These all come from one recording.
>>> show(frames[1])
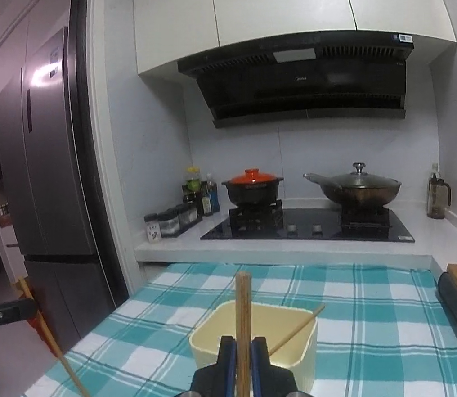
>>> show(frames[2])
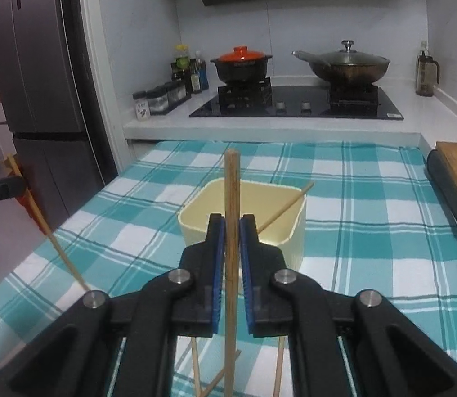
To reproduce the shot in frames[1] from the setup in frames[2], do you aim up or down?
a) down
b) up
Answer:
b)
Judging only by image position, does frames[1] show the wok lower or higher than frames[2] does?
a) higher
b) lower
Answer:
b)
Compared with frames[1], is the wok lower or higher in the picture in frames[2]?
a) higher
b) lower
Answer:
a)
